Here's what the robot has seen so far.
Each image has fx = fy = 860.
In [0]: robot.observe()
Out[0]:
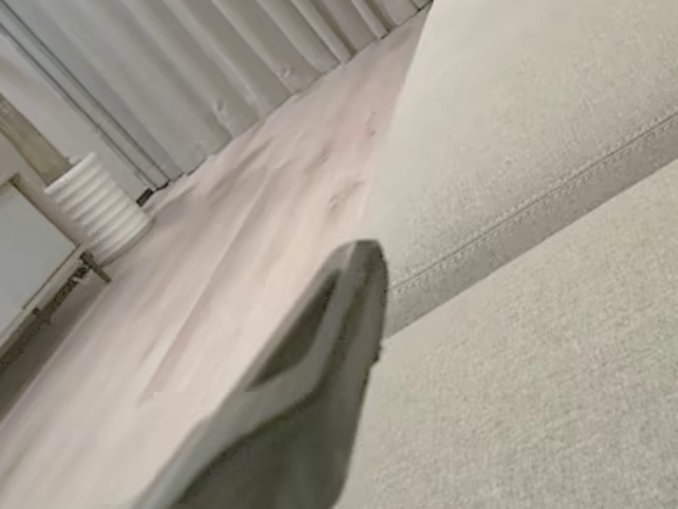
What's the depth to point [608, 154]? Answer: Approx. 1.9 ft.
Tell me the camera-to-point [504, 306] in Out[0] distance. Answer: Approx. 1.3 ft.
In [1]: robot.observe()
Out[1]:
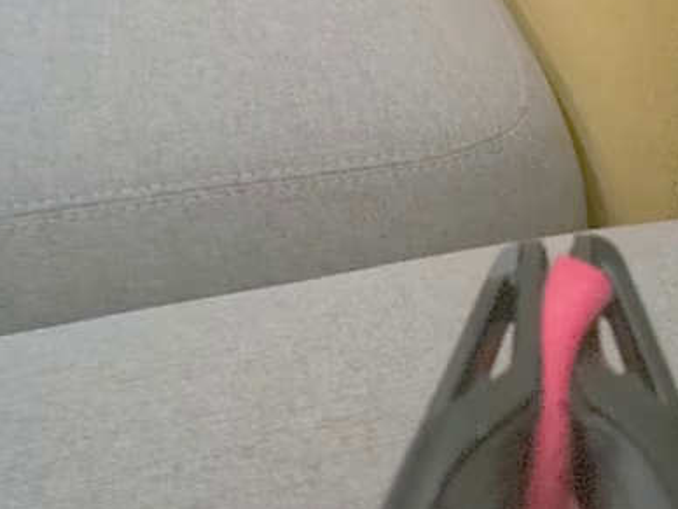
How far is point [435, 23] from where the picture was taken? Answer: Approx. 1.7 ft.
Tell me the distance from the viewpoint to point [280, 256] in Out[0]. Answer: Approx. 7.1 ft.
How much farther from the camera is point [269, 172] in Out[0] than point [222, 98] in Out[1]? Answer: 8.3 ft.
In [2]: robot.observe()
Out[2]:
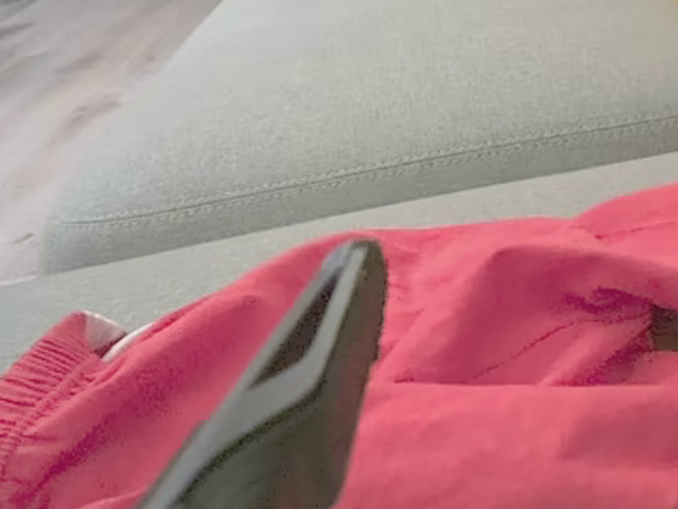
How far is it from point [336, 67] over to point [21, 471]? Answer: Approx. 1.7 ft.
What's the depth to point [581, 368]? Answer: Approx. 0.8 ft.
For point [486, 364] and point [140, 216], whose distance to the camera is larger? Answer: Point [140, 216].
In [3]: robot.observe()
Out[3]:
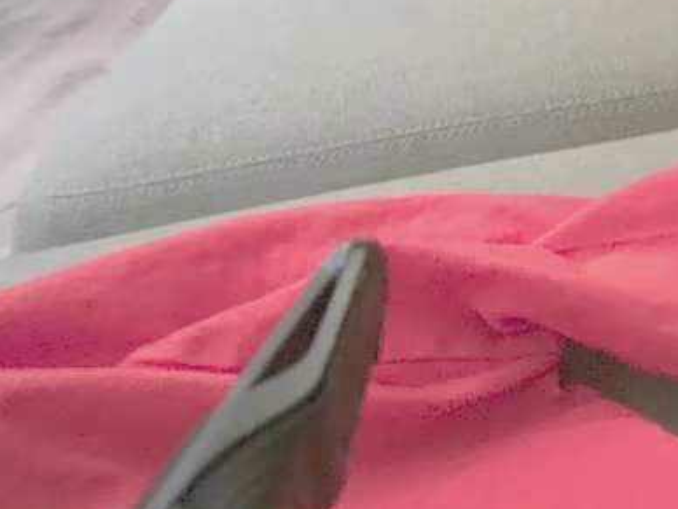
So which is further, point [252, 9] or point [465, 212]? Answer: Point [252, 9].
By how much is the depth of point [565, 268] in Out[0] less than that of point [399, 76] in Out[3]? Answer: 0.7 ft.
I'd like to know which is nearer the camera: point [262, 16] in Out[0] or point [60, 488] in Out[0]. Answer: Point [60, 488] in Out[0].
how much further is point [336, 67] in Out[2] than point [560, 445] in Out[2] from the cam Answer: Approx. 1.7 ft.
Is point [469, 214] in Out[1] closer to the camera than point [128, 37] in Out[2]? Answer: Yes.
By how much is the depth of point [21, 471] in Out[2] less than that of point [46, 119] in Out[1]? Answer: 0.6 ft.
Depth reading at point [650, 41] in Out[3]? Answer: Approx. 1.9 ft.
